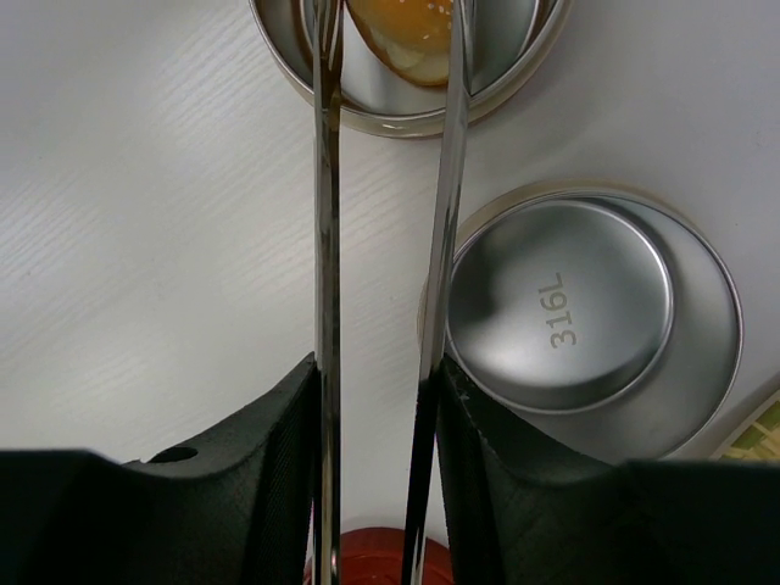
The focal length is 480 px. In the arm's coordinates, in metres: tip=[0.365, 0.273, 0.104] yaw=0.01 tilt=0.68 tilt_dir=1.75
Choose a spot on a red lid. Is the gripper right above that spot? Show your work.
Red lid: at (372, 551)
Going straight down, the gripper lands at: (405, 303)
Gap right in the picture ≈ -0.015 m
Gap up in the picture ≈ -0.137 m
Picture right, in the arm's axes = (cos(yaw), sin(yaw)) = (cos(0.01), sin(0.01)) = (1.000, 0.010)
Picture up, in the arm's axes = (-sin(yaw), cos(yaw)) = (-0.010, 1.000)
Move = gap right × picture right + gap up × picture up = -0.015 × (1.000, 0.010) + (-0.137) × (-0.010, 1.000) = (-0.014, -0.137) m
Goal = tip + move = (0.365, 0.273) + (-0.014, -0.137) = (0.351, 0.136) m
Distance to move = √((-0.014)² + (-0.137)²) = 0.138 m
Lined up (within 0.02 m)? 0.138 ≥ 0.02, so no
